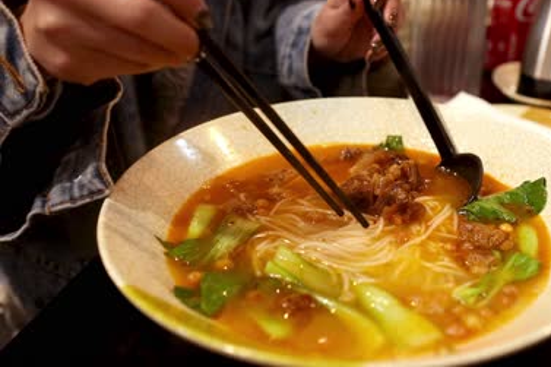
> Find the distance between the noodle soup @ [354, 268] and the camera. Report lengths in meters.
0.428
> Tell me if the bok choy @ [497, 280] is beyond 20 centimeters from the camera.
Yes.
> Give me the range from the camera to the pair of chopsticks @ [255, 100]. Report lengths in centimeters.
39.8
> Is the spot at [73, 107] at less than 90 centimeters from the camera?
Yes.
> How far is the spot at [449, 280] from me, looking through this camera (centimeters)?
41.9
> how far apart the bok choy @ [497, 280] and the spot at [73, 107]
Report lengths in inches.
9.4
